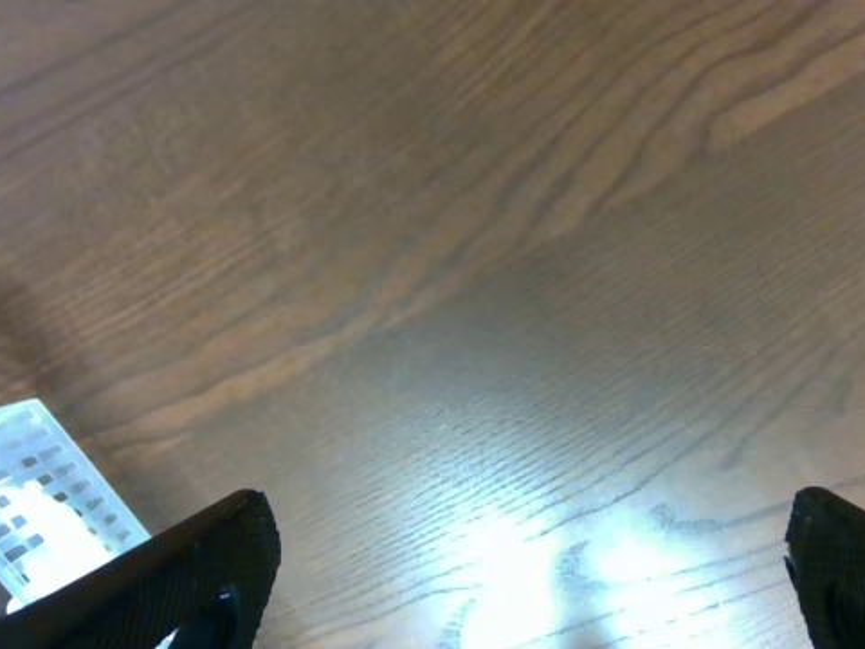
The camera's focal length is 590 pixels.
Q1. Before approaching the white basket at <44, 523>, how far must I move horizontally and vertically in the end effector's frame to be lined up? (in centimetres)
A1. Shift 26.7 cm to the left and 16.6 cm down.

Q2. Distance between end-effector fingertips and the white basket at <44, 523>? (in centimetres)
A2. I estimate 35.9 cm.

